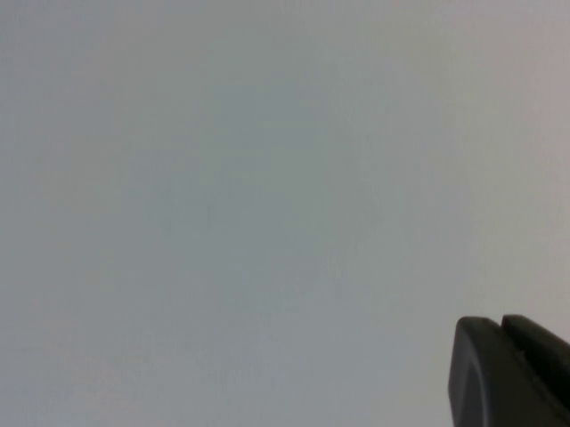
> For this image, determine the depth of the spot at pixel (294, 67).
0.38 m
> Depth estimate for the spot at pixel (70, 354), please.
0.38 m
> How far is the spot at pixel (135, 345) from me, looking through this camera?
0.38 m
